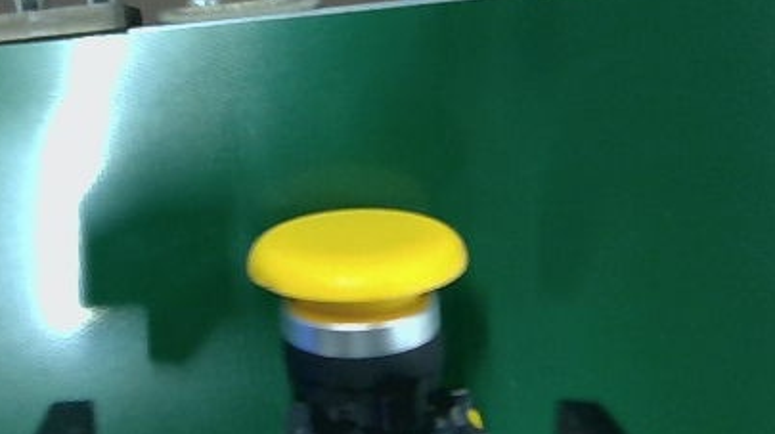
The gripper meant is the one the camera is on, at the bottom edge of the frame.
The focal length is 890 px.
Input: depth from camera for the yellow button at <358, 253>
In centimetres, please. Roughly is fine. Number only.
Output: 17
Input: To line the hand up with the yellow button at <358, 253>, how far left or right, and how far up or down, in centimetres? Roughly is fine.
Output: right: 0, then up: 3
